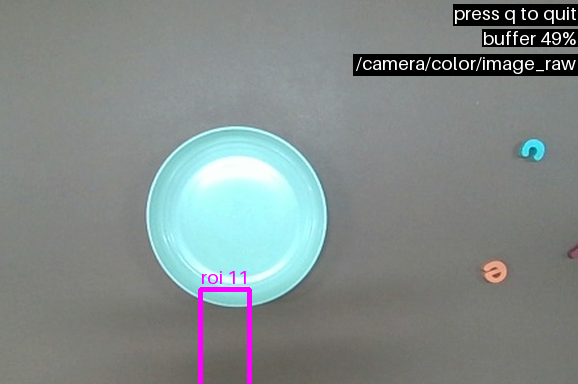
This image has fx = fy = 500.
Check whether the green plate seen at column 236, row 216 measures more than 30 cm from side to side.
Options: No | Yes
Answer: No
